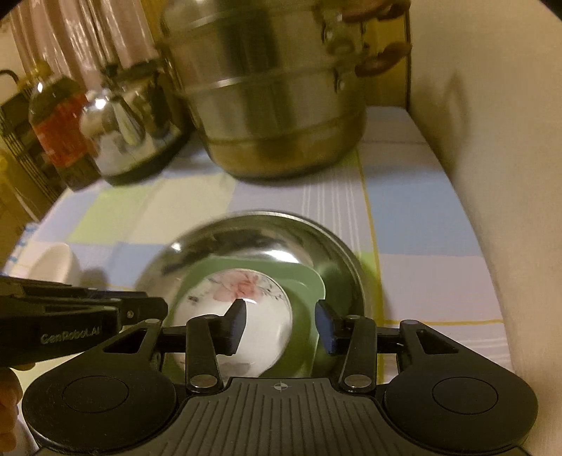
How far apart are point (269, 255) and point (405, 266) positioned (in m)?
0.13

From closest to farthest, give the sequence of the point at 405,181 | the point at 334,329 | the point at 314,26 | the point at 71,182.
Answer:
1. the point at 334,329
2. the point at 314,26
3. the point at 405,181
4. the point at 71,182

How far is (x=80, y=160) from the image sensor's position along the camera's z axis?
0.47 meters

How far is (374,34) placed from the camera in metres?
0.35

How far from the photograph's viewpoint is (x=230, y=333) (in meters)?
0.10

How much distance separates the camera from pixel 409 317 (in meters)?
0.19

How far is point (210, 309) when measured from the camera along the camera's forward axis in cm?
22.4

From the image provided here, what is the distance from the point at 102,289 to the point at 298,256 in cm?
25.7

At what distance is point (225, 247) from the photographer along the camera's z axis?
0.864 ft

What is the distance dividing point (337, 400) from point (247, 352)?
0.496ft

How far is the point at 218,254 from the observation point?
0.26 meters

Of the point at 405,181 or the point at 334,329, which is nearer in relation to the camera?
the point at 334,329

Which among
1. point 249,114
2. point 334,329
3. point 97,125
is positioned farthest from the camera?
point 97,125

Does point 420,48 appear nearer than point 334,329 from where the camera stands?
No

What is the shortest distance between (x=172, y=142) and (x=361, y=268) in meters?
0.44

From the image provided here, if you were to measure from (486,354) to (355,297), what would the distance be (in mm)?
131

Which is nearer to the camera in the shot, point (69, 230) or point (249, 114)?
point (249, 114)

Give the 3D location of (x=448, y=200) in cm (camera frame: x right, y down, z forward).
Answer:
(20.4, -5.1, 26.7)

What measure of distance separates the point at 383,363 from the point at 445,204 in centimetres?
20.3

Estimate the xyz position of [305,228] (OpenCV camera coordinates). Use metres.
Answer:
(0.024, -0.013, 0.236)

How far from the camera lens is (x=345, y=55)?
0.23 meters

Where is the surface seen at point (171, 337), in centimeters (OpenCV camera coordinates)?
(-3.8, 3.3, 8.2)

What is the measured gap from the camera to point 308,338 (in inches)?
7.50
